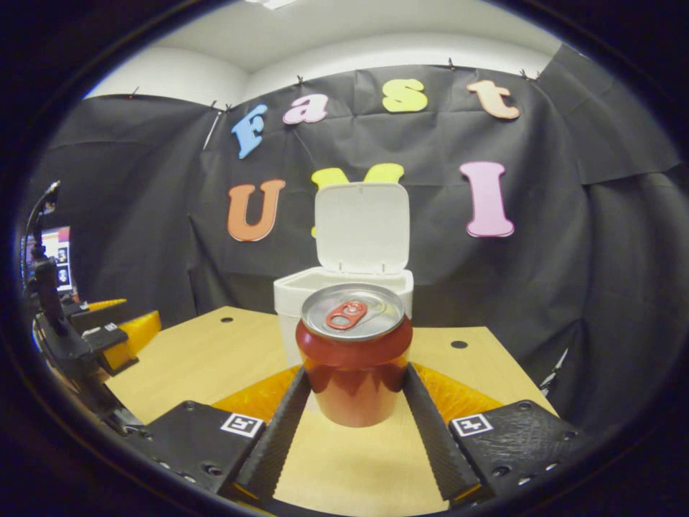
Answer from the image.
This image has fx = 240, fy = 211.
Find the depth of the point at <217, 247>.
The depth is 39.1in.

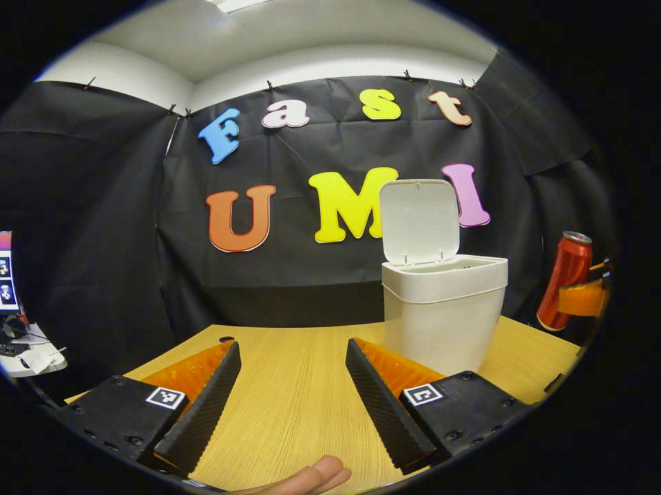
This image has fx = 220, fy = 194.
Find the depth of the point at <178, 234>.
The depth is 28.1in.

